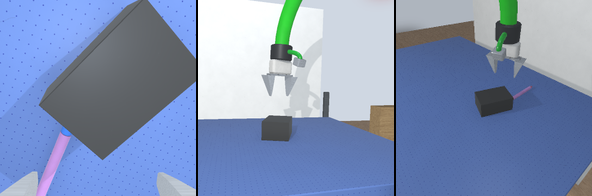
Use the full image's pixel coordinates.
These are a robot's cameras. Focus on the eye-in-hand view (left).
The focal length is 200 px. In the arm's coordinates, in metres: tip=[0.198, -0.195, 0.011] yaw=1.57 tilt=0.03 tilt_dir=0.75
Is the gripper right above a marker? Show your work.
Marker: pixel (53, 162)
Going straight down, the gripper lands at: (89, 124)
Gap right in the picture ≈ -0.039 m
Gap up in the picture ≈ -0.071 m
Picture right, in the arm's axes = (cos(yaw), sin(yaw)) = (cos(1.57), sin(1.57)) = (0.001, 1.000)
Picture up, in the arm's axes = (-sin(yaw), cos(yaw)) = (-1.000, 0.001)
Move = gap right × picture right + gap up × picture up = -0.039 × (0.001, 1.000) + (-0.071) × (-1.000, 0.001) = (0.071, -0.039) m
Target = tip + move = (0.198, -0.195) + (0.071, -0.039) = (0.269, -0.234) m
Length of the move = √(0.071² + (-0.039)²) = 0.081 m
Lined up (within 0.02 m)? 0.081 ≥ 0.02, so no
